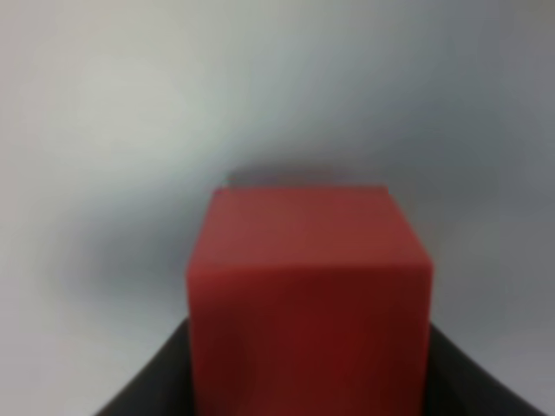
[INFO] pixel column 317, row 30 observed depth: 11 cm.
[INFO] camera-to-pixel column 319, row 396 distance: 10 cm.
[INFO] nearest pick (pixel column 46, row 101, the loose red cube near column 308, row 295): The loose red cube near column 308, row 295.
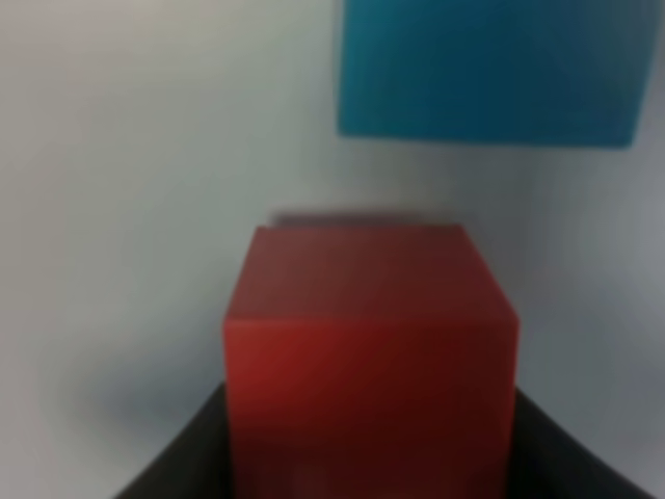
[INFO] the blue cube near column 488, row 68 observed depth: 11 cm.
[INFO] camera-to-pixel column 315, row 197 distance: 12 cm.
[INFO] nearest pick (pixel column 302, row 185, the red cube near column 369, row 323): The red cube near column 369, row 323.
